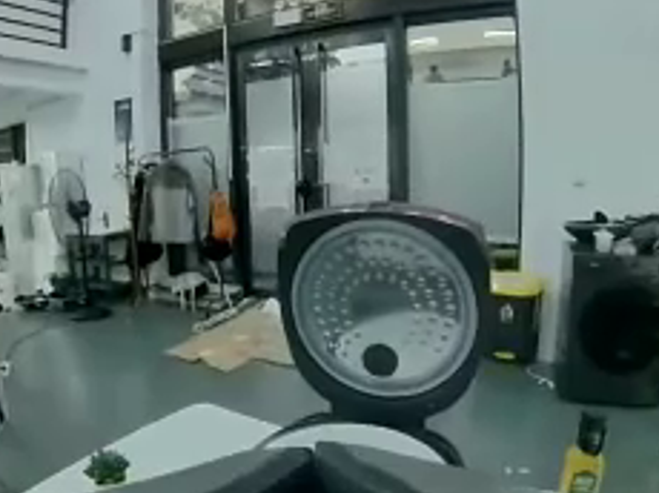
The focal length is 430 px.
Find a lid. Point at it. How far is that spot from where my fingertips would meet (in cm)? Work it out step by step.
Where the fingertips would meet: pixel (288, 433), depth: about 10.7 cm
Lid: pixel (388, 308), depth: about 52.0 cm
Ahead = object depth - fingertip depth = 52.0 - 10.7 = 41.3 cm
Right of the fingertips: about 9.6 cm
Down from the fingertips: about 4.3 cm
Total distance = sqrt(ahead^2 + right^2 + down^2) = sqrt(41.3^2 + 9.6^2 + 4.3^2) = 42.6 cm
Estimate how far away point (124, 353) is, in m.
2.970
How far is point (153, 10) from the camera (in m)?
4.159
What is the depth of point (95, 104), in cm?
433.6
